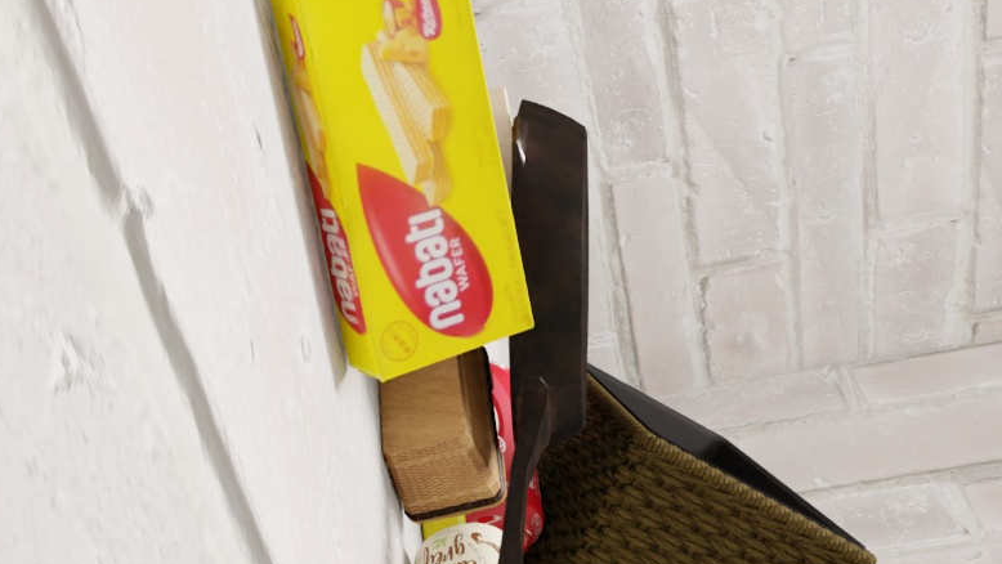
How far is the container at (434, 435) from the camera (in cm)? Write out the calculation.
Edge pixels: (430, 365), (450, 515)
Physical span ≈ 9.1 cm
Apparent span = √((450 − 430)² + (515 − 365)²) = 151 px
Focal length ≈ 1180 px
Depth = focal length × physical span ÷ apparent span = 1180 × 9.1 ÷ 151 = 71.1 cm
